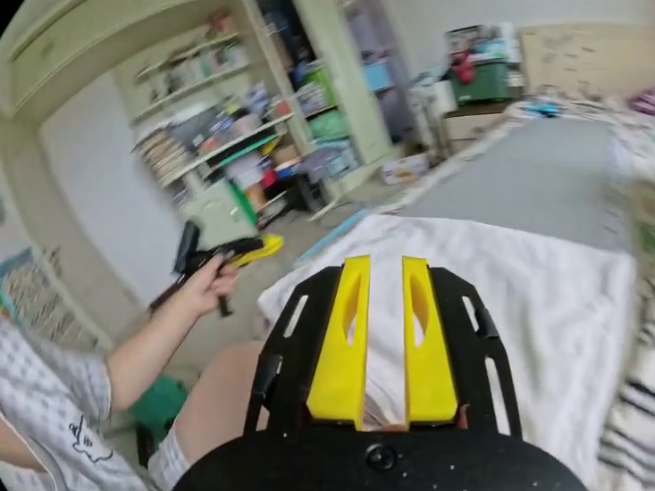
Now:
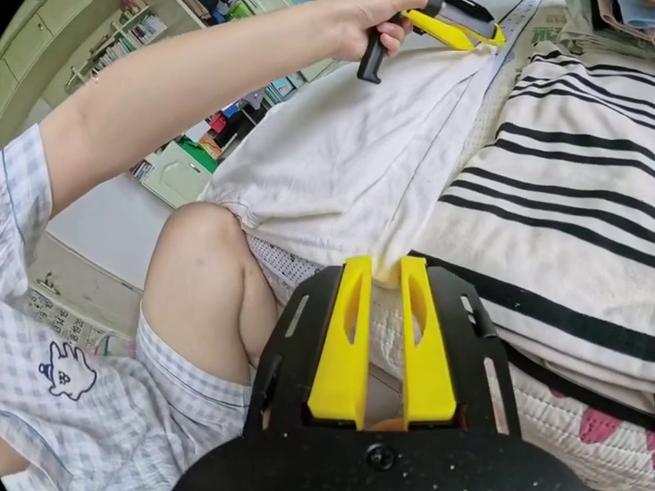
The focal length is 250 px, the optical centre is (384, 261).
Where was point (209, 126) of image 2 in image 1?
[260, 178]
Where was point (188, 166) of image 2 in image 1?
[229, 211]
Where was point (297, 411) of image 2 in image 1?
on the gripper
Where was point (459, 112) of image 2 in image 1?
[601, 355]
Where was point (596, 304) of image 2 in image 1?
out of view
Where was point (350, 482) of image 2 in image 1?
on the gripper
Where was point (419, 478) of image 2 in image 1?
on the gripper
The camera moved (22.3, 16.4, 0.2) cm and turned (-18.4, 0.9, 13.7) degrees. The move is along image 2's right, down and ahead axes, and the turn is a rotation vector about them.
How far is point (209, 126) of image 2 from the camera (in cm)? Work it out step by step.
Same point in image 1: (260, 178)
Lens distortion: too large to triangulate
Estimated depth ≈ 210.1 cm
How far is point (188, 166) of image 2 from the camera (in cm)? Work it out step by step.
Same point in image 1: (229, 211)
Lens distortion: too large to triangulate
Estimated depth ≈ 187.7 cm
